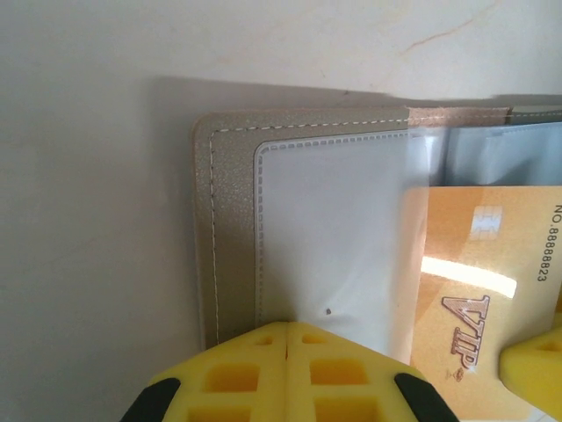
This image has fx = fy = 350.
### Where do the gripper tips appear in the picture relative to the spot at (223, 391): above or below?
Above.

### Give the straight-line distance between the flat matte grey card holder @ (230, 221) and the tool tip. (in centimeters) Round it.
4 centimeters.

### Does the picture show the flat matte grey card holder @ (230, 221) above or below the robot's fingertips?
Above.

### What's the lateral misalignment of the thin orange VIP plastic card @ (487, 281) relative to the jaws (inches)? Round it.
Right by 3 inches.

